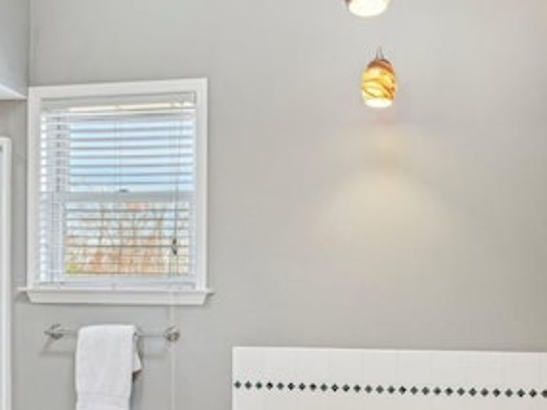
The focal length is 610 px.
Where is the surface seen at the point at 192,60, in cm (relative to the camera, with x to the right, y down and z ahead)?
(-38, -69, 301)

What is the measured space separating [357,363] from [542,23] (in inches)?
67.3

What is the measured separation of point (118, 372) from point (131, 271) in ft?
1.61

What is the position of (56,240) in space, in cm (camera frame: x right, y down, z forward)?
(-108, 19, 310)

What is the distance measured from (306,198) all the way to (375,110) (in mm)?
510

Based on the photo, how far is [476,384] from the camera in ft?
8.55

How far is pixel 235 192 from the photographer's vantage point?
9.52 ft

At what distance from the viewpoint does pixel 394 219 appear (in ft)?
8.96

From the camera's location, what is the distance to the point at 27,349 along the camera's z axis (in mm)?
3062

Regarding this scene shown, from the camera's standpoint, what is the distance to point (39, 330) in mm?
3057

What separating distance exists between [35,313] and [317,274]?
144 centimetres

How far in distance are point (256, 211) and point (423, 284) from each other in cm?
84

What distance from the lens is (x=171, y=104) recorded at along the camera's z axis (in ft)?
9.92

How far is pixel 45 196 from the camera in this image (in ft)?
10.2

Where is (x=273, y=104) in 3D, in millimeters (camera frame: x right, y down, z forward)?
(5, -464, 2896)

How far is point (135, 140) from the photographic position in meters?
3.05

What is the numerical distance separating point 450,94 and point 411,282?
0.86m

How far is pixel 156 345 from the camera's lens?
2924mm
